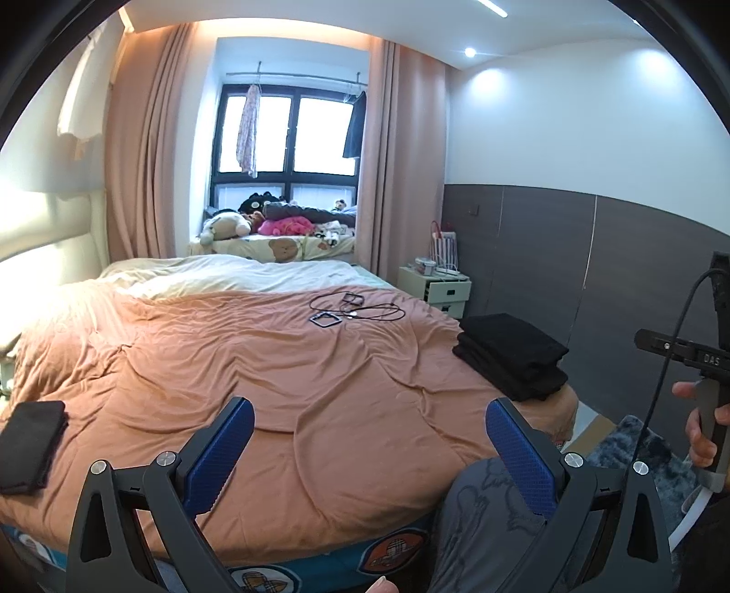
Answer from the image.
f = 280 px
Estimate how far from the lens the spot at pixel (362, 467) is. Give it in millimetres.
435

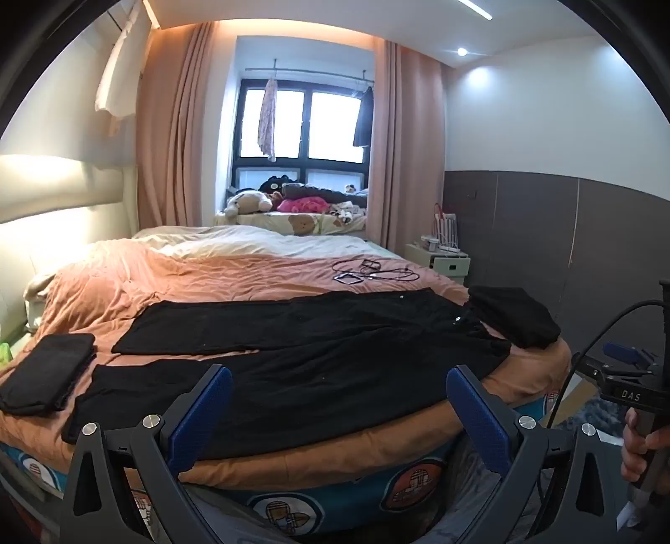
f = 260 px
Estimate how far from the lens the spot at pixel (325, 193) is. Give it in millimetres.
2036

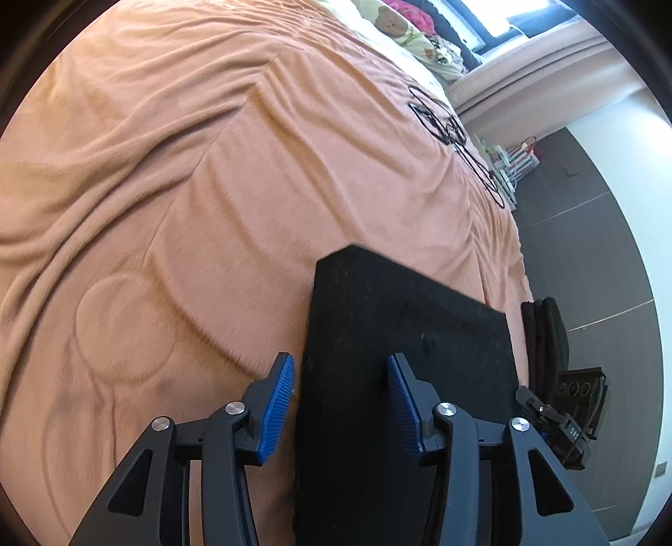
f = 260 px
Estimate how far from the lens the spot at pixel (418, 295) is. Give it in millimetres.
159

